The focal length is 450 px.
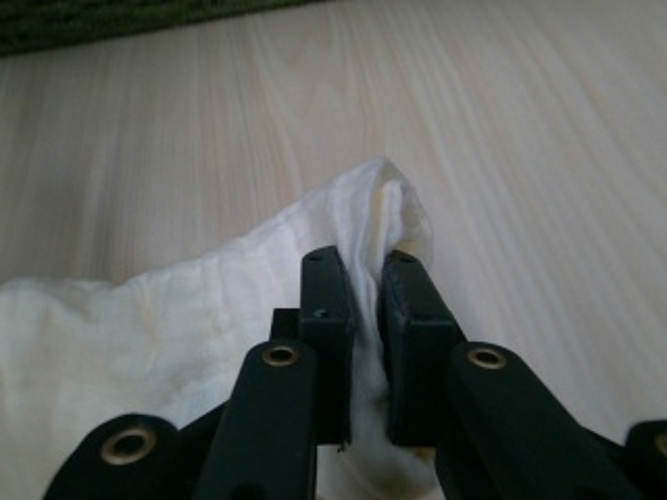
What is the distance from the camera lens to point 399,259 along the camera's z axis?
0.10 metres

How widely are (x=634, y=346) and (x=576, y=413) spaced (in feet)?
0.11

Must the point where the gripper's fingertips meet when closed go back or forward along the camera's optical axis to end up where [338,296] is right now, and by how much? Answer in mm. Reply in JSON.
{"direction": "back", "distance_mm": 34}

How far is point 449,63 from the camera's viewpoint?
23.0cm

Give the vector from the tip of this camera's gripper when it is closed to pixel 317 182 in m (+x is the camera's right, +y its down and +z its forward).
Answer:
(-0.010, -0.035, 0.079)

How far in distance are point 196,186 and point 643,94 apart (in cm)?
20.7

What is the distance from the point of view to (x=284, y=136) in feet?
0.68

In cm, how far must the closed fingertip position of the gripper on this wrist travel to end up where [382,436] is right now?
4.1

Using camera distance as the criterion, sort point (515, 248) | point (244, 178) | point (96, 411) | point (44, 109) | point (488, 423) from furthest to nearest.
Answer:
1. point (44, 109)
2. point (244, 178)
3. point (515, 248)
4. point (96, 411)
5. point (488, 423)

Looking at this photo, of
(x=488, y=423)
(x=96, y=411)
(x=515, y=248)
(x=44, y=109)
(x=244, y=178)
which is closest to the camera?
(x=488, y=423)

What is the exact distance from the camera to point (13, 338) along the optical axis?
10.4cm

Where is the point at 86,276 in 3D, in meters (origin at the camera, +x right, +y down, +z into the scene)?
(-0.096, 0.010, 0.171)

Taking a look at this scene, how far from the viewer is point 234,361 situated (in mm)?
102

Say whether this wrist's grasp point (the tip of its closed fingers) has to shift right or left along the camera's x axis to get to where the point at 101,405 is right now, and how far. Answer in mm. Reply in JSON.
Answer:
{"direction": "left", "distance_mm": 56}

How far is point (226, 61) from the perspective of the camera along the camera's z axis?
0.24 m

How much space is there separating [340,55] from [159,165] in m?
0.11

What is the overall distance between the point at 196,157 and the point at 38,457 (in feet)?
0.45

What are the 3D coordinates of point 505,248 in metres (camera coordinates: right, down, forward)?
(0.064, 0.000, 0.173)

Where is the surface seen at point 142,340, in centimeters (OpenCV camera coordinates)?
(-4.6, 2.2, 10.6)

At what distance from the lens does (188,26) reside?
25.6 cm

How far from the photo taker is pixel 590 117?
207mm

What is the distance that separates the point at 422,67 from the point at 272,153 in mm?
91

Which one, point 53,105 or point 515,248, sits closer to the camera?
point 515,248

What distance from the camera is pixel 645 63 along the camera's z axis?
225 millimetres

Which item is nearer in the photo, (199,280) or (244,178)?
(199,280)

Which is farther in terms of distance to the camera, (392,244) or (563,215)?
(563,215)

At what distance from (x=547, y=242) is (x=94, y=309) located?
155 mm
